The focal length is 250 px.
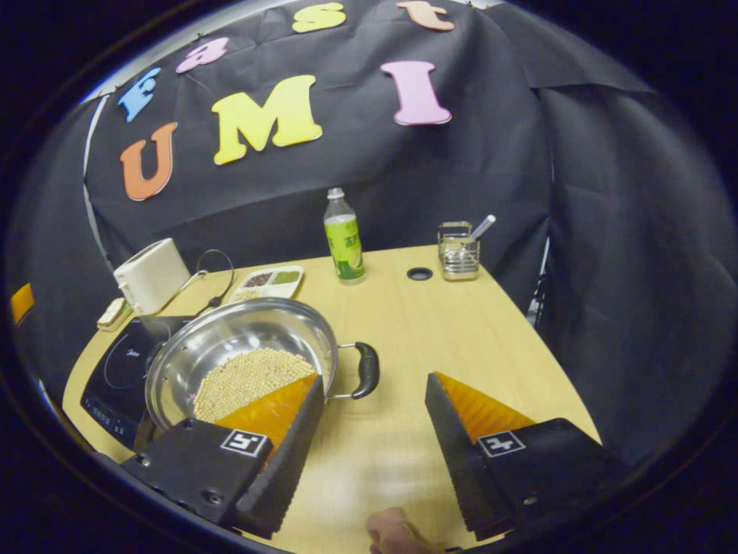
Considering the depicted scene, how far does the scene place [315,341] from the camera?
0.988 ft

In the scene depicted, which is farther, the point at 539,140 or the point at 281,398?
the point at 539,140

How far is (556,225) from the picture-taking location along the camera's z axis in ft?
2.090

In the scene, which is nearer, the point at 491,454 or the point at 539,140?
the point at 491,454

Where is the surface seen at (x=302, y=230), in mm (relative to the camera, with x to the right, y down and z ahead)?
(-211, -168, 755)

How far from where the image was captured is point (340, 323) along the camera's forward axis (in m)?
0.401

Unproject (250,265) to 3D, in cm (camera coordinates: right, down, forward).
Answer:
(-41.9, -4.7, 80.2)

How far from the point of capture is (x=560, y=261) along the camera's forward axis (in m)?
0.653

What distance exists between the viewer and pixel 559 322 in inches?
26.48

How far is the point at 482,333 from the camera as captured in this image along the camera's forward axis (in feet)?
1.063

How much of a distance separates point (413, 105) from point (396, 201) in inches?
14.12

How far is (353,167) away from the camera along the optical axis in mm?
666

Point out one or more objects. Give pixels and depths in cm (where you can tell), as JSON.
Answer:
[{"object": "black induction cooktop", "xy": [118, 369]}, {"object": "steel pot", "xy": [241, 346], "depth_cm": 33.4}, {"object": "table", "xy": [447, 330], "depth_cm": 34.5}]

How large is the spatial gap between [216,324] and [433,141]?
2.441 feet

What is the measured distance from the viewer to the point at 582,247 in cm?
52.6

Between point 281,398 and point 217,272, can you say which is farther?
point 217,272

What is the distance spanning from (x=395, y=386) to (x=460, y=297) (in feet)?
0.724

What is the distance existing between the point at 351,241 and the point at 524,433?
442mm
